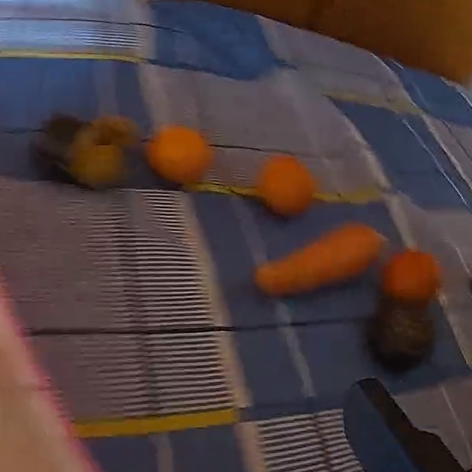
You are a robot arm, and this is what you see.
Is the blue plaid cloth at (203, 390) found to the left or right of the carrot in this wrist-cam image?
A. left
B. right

A

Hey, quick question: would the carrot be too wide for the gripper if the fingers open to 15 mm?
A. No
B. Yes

B

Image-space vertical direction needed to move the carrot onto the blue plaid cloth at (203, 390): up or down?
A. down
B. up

A

